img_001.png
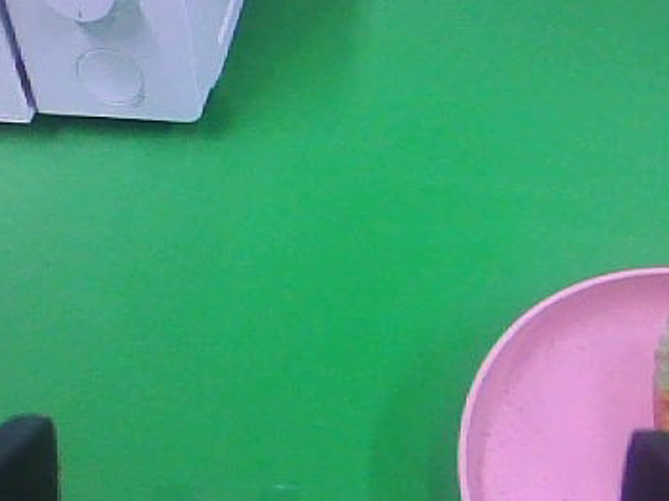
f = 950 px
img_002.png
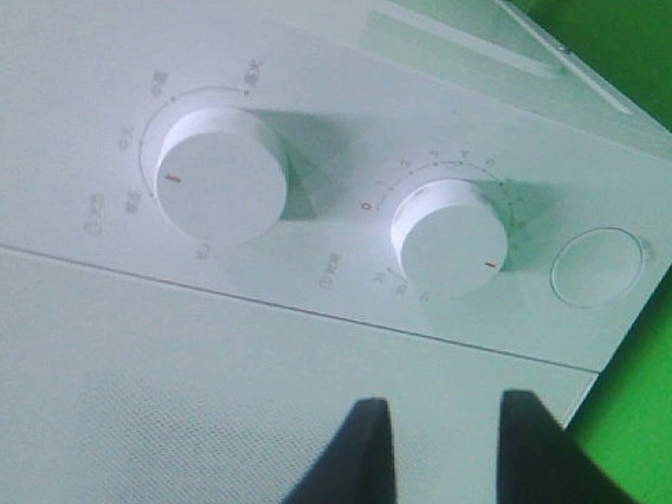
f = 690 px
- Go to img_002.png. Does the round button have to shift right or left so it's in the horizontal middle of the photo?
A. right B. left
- B
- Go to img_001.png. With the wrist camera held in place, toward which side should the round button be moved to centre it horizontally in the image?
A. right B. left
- A
